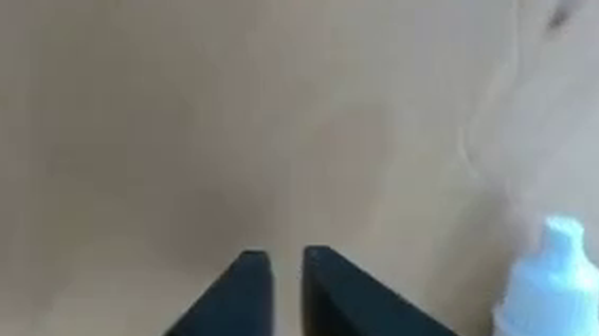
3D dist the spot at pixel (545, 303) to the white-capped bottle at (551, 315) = 0.2 cm
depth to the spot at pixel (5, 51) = 9.2 cm
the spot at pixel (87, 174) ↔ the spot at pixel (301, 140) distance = 3.5 cm
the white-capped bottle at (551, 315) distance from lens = 12.8 cm
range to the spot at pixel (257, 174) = 11.3 cm
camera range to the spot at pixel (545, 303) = 12.8 cm
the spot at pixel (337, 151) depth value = 11.8 cm
